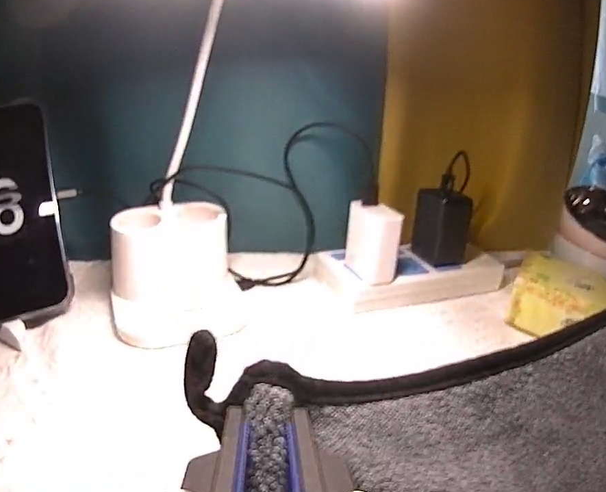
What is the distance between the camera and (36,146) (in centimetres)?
28.6

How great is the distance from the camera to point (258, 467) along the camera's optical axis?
0.098m

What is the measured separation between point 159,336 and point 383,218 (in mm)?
190

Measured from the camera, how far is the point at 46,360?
0.795 feet

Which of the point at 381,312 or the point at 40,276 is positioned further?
the point at 381,312

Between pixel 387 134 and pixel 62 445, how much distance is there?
381 mm

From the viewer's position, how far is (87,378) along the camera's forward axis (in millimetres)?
234

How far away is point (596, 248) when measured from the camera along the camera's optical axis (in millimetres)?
352

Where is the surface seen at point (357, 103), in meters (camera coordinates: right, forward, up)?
(0.051, 0.368, 0.131)

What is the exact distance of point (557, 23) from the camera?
336 mm

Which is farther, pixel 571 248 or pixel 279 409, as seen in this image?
pixel 571 248

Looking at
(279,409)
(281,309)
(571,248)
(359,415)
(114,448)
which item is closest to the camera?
(279,409)

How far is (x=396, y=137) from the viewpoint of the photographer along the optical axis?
40.8 centimetres

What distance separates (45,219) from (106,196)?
0.075 metres

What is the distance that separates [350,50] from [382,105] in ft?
0.216

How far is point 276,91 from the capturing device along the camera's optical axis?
33.7 cm

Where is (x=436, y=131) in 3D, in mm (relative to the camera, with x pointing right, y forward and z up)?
(137, 409, 121)

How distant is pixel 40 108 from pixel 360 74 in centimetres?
27.8

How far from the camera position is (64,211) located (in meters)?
0.341

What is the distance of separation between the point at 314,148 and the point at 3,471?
13.34 inches

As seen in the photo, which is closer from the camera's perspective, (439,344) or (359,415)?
(359,415)

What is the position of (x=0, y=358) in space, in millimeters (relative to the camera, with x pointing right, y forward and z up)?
(-216, 235, -72)

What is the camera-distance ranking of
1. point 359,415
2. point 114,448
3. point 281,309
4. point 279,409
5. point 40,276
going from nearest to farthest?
point 279,409 < point 359,415 < point 114,448 < point 40,276 < point 281,309
